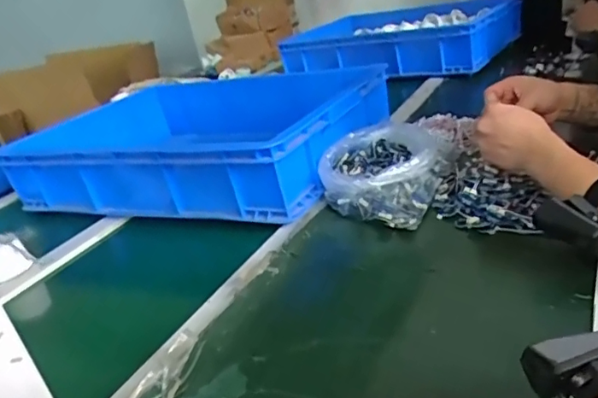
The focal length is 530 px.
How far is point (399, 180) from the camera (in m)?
0.758
